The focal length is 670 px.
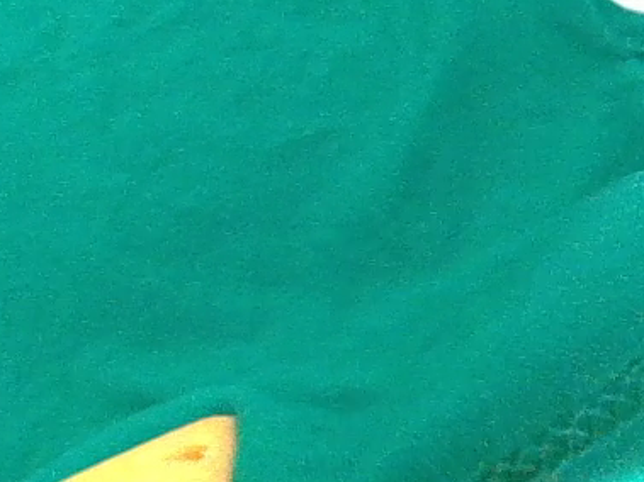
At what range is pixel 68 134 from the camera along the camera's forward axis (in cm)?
22.6

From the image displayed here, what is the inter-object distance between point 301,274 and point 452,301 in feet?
0.150

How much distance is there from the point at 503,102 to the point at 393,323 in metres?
0.086

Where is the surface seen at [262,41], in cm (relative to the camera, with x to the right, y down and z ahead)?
(-2.2, -7.3, 24.1)

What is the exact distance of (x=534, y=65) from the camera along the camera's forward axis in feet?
0.770

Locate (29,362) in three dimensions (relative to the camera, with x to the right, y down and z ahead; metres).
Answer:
(-0.090, 0.038, 0.198)

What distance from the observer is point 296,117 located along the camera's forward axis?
23.0 centimetres

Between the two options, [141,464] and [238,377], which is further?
[238,377]

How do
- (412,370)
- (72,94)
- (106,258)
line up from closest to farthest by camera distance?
(412,370) → (106,258) → (72,94)

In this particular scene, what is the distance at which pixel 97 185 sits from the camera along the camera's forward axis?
0.220 metres

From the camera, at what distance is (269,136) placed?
0.747ft

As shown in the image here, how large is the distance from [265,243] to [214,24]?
90 millimetres

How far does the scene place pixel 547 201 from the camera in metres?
0.217

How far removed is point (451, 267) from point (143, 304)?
96 millimetres

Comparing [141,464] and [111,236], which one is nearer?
[141,464]

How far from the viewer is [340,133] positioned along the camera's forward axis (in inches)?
8.98

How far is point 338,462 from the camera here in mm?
78

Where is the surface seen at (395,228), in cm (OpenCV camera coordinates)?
(2.3, -0.4, 21.6)

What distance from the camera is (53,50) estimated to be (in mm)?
238

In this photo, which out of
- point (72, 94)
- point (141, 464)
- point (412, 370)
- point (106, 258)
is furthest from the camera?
point (72, 94)

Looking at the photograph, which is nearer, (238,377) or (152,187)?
(238,377)

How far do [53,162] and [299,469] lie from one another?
0.180 metres

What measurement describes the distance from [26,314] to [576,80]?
0.197 m
